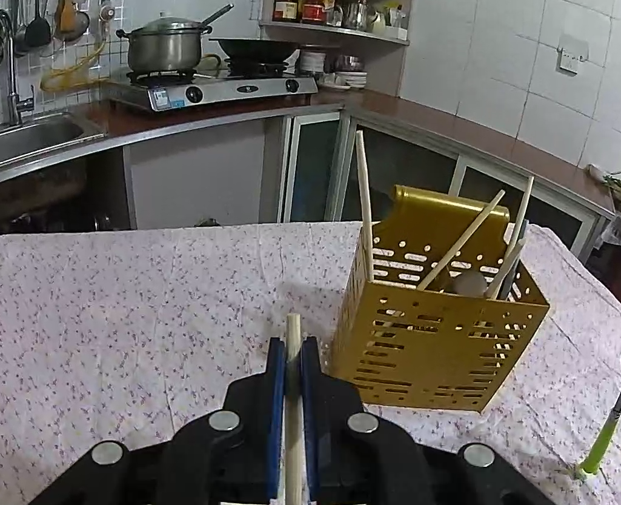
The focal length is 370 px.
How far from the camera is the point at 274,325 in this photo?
0.372 meters

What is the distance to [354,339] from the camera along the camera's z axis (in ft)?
0.885

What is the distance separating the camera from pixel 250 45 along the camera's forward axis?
1222 mm

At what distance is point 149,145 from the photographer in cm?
93.7

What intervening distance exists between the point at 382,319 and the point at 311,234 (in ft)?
0.933

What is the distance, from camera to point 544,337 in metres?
0.406

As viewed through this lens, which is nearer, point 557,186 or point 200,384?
point 200,384

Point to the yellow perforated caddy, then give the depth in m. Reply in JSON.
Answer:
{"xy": [431, 350], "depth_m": 0.271}

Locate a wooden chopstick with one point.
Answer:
[292, 478]

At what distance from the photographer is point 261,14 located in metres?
1.600

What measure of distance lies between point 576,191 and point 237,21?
1.599 meters

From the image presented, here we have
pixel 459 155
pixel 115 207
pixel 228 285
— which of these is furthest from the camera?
pixel 459 155

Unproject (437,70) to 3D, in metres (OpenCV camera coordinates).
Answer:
(0.654, -0.923, 1.665)

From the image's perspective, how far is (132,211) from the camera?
0.969 meters

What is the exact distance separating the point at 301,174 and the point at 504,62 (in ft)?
3.676

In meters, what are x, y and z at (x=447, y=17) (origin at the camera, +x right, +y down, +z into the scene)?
(0.695, -1.163, 1.509)

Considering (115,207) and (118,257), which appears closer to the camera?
(118,257)

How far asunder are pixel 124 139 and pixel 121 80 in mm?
435

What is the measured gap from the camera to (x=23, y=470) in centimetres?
18.5

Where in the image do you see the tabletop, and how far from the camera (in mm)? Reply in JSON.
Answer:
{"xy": [80, 327], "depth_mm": 319}
